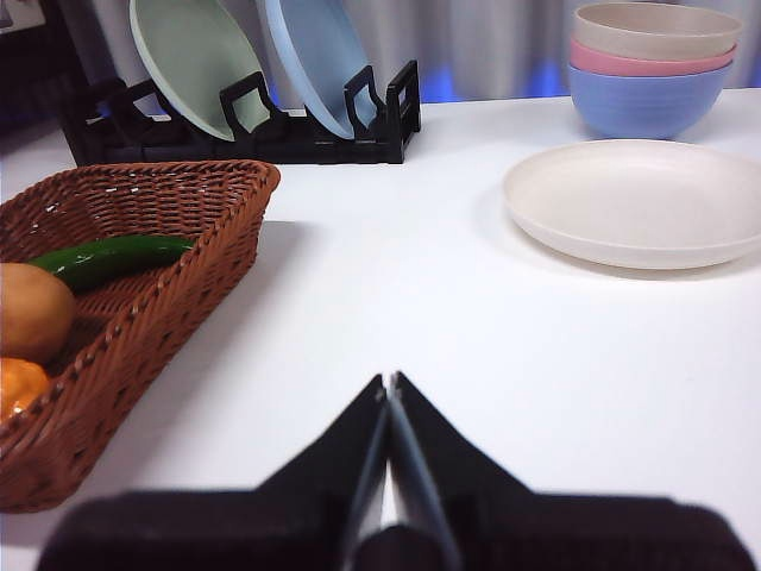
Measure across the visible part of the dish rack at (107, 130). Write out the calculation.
Real span ≈ 42.4 cm
Opposite edges: (65, 132), (419, 111)
Span in the image = sqrt((419 - 65)^2 + (132 - 111)^2) = 355 px
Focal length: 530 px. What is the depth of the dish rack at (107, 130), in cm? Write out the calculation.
Depth = focal length * real span / span in the image = 530 * 42.4 / 355 = 63.3 cm
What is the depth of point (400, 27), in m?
0.74
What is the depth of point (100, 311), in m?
0.36
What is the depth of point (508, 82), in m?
0.76
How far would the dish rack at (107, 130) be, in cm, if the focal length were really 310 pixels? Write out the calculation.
Depth = focal length * real span / span in the image = 310 * 42.4 / 355 = 37.0 cm
